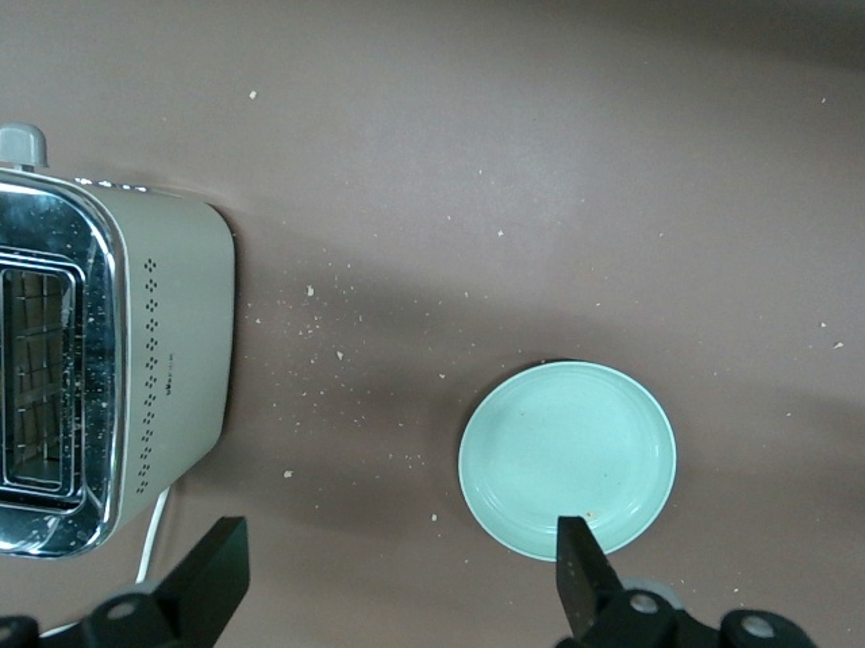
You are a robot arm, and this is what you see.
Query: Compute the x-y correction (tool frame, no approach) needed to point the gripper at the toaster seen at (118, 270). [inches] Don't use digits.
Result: left: seven inches; up: three inches
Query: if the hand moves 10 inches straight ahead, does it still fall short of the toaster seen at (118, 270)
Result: nope
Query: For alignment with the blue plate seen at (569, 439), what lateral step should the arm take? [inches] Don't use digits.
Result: right: five inches
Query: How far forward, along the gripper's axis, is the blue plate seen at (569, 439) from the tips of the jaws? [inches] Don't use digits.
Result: thirteen inches
